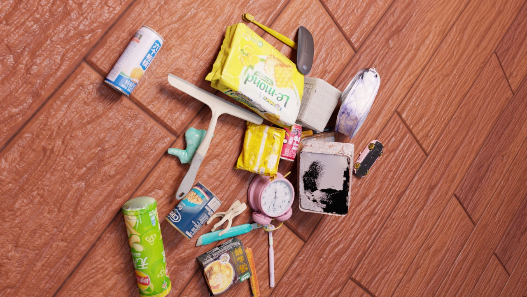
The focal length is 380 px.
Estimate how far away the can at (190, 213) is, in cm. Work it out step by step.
Endpoints: (211, 191), (177, 229)
Physical span ≈ 11.5 cm
Span in pixels = √((211 − 177)² + (229 − 191)²) = 51 px
Depth = focal length × physical span / span in pixels = 380 × 11.5 / 51 = 85.7 cm
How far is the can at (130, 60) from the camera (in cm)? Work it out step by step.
Endpoints: (155, 30), (115, 90)
Physical span ≈ 13.9 cm
Span in pixels = √((155 − 115)² + (90 − 30)²) = 72 px
Depth = focal length × physical span / span in pixels = 380 × 13.9 / 72 = 73.4 cm
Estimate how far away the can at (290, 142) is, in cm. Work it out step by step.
Endpoints: (295, 123), (290, 161)
Physical span ≈ 9.6 cm
Span in pixels = √((295 − 290)² + (161 − 123)²) = 38 px
Depth = focal length × physical span / span in pixels = 380 × 9.6 / 38 = 96.0 cm
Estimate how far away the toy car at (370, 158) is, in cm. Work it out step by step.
Endpoints: (380, 141), (355, 174)
Physical span ≈ 12.4 cm
Span in pixels = √((380 − 355)² + (174 − 141)²) = 41 px
Depth = focal length × physical span / span in pixels = 380 × 12.4 / 41 = 114.9 cm
